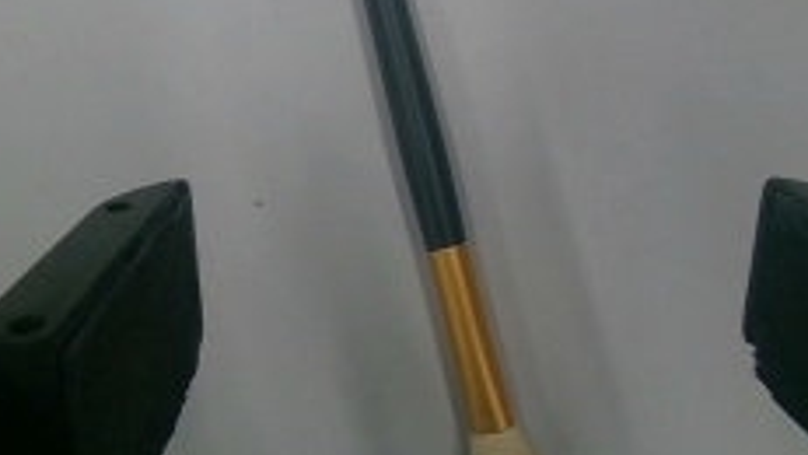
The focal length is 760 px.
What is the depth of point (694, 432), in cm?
14.1
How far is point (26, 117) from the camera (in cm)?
14.1
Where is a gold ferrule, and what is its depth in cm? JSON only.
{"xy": [473, 358], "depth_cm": 13.6}
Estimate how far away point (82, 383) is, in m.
0.065
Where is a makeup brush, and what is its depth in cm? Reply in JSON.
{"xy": [501, 453], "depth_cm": 13.5}
